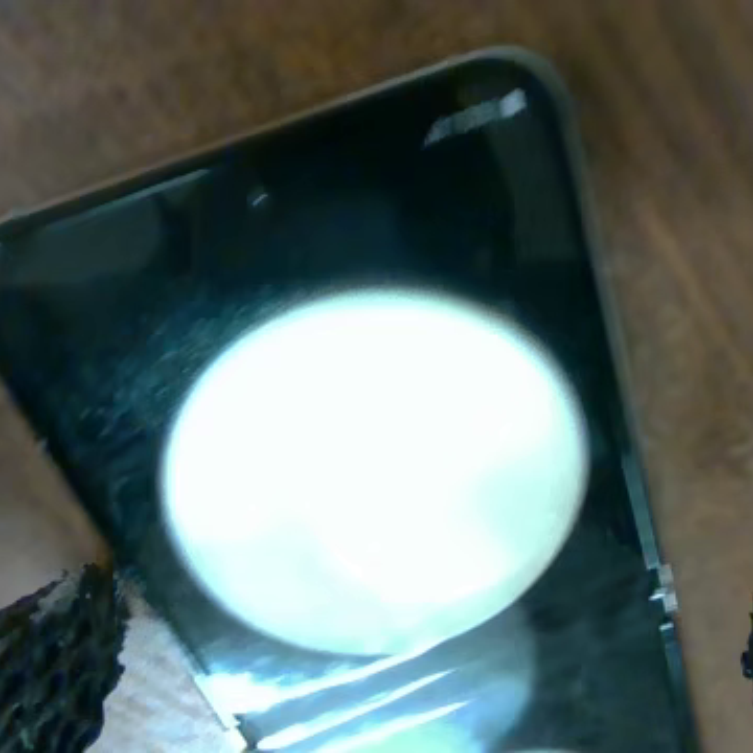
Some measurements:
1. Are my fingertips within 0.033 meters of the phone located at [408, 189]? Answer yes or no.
no
